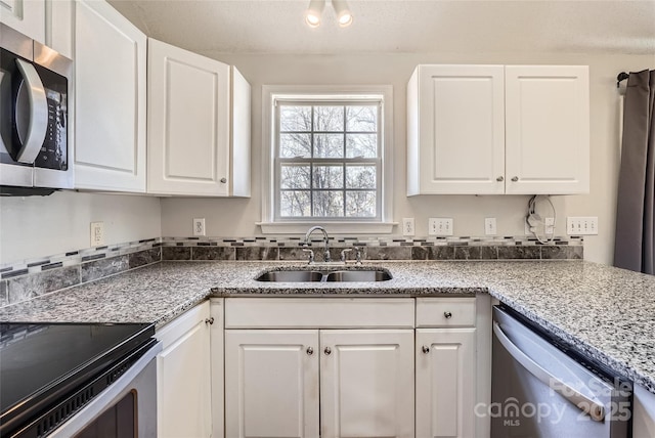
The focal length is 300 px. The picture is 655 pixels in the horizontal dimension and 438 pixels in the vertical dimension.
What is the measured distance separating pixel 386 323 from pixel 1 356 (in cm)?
126

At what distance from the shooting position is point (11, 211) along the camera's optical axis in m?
1.11

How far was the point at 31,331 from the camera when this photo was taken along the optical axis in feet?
2.89

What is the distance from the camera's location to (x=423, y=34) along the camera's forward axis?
6.48 ft

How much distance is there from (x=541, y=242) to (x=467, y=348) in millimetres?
1128

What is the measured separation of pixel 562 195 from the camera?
207 centimetres

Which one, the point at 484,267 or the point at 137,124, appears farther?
the point at 484,267

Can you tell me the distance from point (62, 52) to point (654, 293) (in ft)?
7.83

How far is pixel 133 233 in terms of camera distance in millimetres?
1789

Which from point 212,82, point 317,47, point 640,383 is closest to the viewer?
point 640,383

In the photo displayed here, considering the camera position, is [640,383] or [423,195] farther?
[423,195]

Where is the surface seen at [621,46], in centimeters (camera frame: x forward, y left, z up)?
(202, -195, 115)

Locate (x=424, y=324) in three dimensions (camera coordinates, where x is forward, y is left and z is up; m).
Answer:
(1.41, -0.45, -0.49)

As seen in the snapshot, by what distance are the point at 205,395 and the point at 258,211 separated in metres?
1.12

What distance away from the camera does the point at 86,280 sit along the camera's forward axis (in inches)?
56.8

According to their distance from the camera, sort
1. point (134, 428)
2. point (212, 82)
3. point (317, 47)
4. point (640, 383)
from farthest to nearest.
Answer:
1. point (317, 47)
2. point (212, 82)
3. point (134, 428)
4. point (640, 383)

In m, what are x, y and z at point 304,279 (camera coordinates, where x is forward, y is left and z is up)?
(1.93, 0.15, -0.39)

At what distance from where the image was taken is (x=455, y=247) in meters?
2.06

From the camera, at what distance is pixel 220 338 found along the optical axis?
4.60 ft

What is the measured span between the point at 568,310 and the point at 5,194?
6.39 feet

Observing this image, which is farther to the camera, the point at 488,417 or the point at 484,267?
the point at 484,267

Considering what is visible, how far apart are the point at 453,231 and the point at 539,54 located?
1.34 metres

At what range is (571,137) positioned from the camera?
5.75ft
